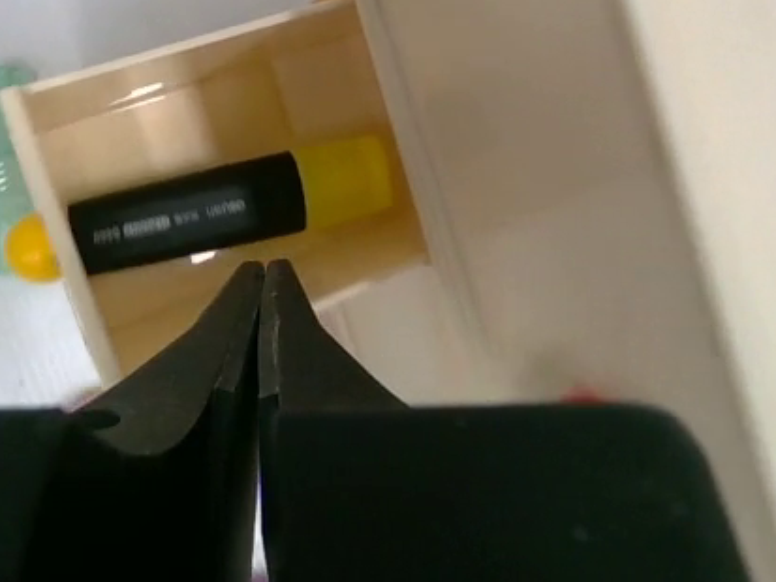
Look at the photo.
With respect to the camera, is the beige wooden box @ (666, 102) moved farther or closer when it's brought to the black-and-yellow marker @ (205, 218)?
farther
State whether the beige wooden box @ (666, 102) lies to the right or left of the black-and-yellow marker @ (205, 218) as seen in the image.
right
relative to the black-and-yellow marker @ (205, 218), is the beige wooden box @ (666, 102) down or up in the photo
up
